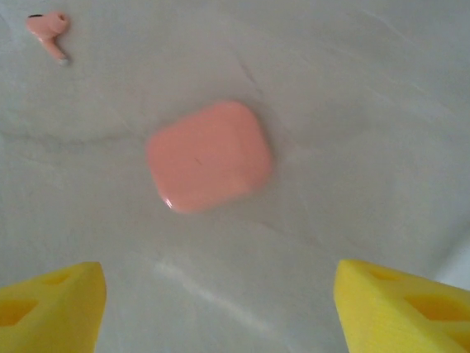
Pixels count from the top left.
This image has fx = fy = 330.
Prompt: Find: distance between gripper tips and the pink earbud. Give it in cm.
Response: Estimated at 17.5 cm.

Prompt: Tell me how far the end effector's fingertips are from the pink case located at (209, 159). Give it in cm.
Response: 6.6 cm, roughly.

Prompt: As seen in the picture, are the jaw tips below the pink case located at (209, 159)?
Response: Yes.

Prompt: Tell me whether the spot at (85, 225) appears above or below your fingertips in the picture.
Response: The spot at (85, 225) appears above the fingertips in the picture.

